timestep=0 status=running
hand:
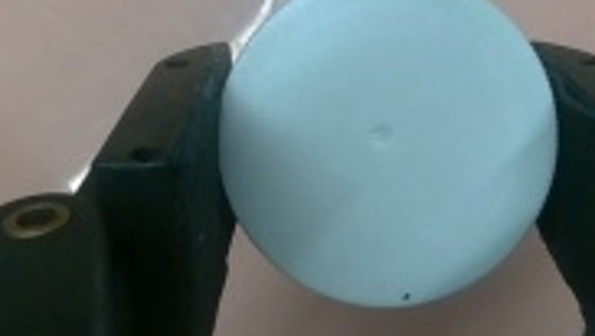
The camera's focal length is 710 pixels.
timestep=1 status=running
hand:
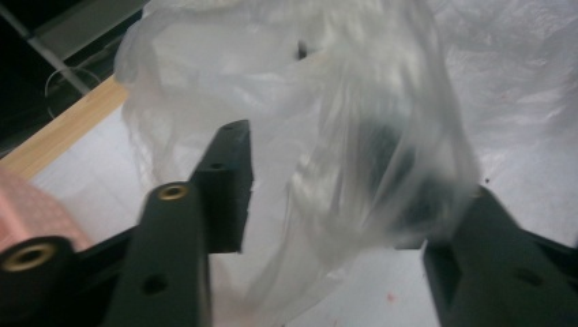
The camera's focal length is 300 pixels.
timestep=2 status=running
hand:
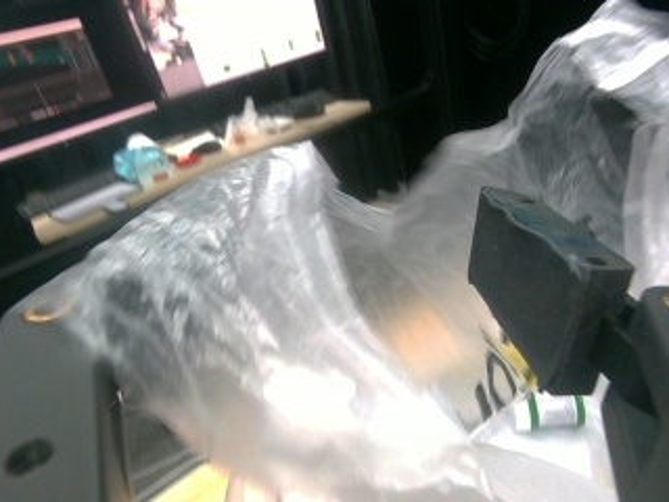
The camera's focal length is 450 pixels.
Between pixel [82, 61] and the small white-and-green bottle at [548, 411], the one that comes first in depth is the small white-and-green bottle at [548, 411].
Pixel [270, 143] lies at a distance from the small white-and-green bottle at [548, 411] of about 102.3 centimetres.
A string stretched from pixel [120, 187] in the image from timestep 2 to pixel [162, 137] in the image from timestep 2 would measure 49.7 centimetres.
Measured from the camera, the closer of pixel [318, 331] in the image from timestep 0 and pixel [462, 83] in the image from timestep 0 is pixel [462, 83] in the image from timestep 0.
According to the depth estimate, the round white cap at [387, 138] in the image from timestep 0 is 9.1 centimetres from the camera.
